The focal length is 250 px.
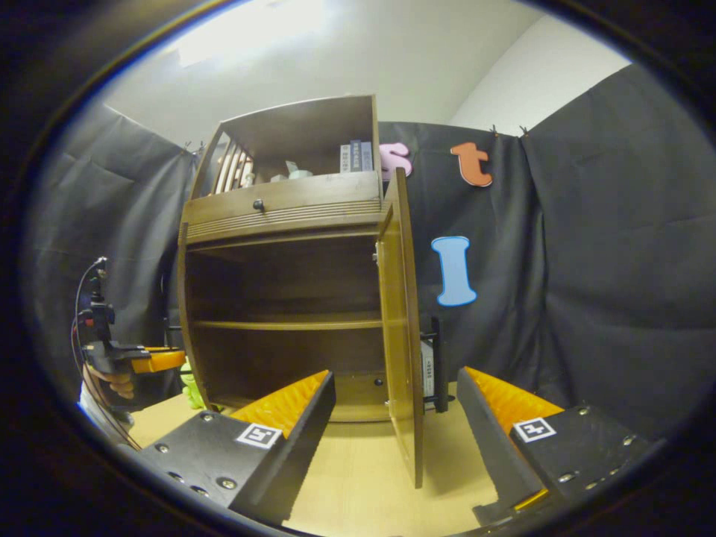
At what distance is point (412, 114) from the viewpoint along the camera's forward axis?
2.01 metres

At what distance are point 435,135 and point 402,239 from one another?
107.9 cm

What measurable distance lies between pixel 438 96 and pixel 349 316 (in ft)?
8.02

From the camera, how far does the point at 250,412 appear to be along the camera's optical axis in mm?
91

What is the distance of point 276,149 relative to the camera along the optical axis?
920 millimetres

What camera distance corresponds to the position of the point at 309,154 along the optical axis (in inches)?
38.44

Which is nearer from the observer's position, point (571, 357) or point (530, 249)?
point (571, 357)

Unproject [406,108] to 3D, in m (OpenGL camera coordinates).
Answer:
(0.425, 1.890, -1.924)

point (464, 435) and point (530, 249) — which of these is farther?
point (530, 249)

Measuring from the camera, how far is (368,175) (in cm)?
53.0

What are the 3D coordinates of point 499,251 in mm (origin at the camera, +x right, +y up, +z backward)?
(574, 82, -855)

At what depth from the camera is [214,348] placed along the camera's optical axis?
644 mm

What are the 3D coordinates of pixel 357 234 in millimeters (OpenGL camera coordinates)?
(-2, 85, -525)

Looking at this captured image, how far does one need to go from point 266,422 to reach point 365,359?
80.8 centimetres

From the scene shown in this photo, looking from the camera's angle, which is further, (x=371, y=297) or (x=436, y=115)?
(x=436, y=115)

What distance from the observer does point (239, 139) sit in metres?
0.80

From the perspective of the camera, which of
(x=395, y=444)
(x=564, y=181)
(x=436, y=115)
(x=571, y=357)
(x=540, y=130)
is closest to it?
(x=395, y=444)

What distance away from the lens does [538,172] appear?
819 millimetres

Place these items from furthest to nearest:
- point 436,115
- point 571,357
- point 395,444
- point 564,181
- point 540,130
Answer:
point 436,115 → point 540,130 → point 564,181 → point 571,357 → point 395,444

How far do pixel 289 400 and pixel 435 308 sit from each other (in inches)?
33.46

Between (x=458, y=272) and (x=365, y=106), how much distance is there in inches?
31.88

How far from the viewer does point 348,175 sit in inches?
21.00

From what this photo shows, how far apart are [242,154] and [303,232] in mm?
736
